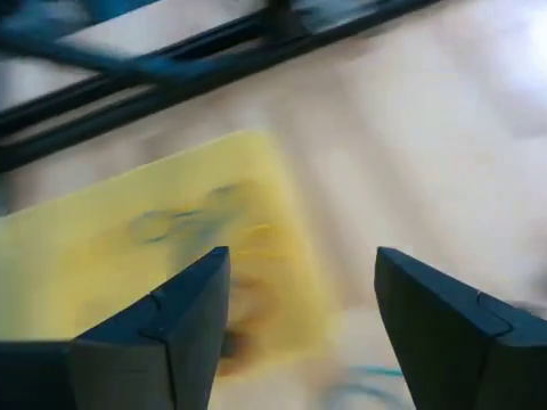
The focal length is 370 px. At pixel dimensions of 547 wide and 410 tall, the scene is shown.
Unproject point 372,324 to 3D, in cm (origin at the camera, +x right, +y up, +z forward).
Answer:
(8.0, -9.7, 30.3)

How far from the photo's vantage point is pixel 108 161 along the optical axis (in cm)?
41.6

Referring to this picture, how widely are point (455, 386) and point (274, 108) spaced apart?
0.371 meters

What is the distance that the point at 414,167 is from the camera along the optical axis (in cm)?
35.5

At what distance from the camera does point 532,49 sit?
0.391 m

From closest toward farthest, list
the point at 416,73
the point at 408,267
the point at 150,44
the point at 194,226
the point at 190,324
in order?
the point at 190,324
the point at 408,267
the point at 194,226
the point at 416,73
the point at 150,44

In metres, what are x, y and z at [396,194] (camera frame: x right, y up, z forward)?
(0.114, 0.010, 0.347)

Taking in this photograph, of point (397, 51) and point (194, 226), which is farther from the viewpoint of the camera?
point (397, 51)

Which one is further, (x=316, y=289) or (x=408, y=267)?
(x=316, y=289)

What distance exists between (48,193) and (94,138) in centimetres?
8.0

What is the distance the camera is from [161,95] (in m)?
0.427

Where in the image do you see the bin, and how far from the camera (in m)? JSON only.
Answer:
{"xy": [92, 256], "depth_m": 0.367}

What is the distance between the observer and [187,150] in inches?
15.87

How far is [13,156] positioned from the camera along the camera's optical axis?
41.9 cm

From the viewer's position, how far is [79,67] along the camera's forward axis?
0.358m

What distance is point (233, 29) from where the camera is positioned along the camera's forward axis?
452 mm

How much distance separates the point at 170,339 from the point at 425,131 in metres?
0.364

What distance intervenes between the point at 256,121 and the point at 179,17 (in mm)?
216
